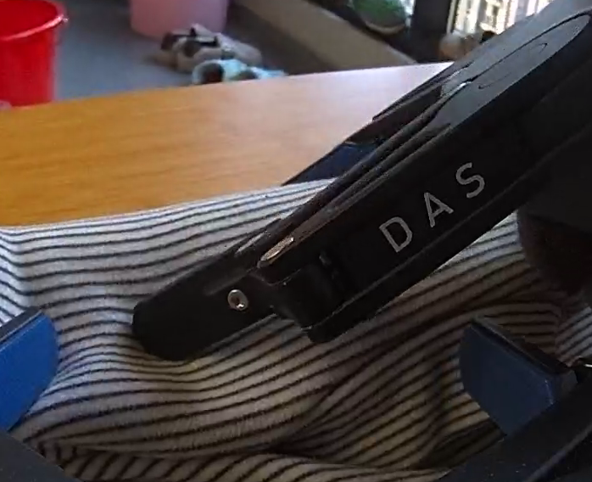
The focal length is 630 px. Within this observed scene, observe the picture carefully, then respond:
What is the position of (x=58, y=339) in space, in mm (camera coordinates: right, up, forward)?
(-56, -25, 145)

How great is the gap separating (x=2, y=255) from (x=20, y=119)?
207 mm

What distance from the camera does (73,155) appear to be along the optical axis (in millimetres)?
301

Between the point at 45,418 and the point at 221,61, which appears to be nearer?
the point at 45,418

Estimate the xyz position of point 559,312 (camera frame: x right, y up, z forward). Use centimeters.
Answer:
(7.0, -2.0, 15.8)

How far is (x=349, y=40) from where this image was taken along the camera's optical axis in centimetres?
166.6

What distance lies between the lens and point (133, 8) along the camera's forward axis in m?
2.02

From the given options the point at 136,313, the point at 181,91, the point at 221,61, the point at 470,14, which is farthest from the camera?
the point at 221,61

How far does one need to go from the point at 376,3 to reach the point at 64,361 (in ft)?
5.19

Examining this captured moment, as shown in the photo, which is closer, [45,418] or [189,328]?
[45,418]

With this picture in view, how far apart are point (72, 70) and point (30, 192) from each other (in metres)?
1.63

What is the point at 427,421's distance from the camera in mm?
139

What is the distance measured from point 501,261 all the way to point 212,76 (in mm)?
1606

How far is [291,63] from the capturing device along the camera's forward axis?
5.976ft

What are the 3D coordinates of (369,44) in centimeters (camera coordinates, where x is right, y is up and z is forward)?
(19.5, 50.5, 158.9)

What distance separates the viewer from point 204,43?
178.4 cm

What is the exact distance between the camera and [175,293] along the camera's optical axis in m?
0.15

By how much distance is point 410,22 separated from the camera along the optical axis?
4.991ft

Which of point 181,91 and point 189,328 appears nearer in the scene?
point 189,328

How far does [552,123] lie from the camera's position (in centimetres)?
10.8

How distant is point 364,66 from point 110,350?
1575mm

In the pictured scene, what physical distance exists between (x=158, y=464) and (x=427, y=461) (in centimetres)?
6.0

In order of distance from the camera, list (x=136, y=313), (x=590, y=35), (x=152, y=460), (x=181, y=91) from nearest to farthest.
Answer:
1. (x=590, y=35)
2. (x=152, y=460)
3. (x=136, y=313)
4. (x=181, y=91)
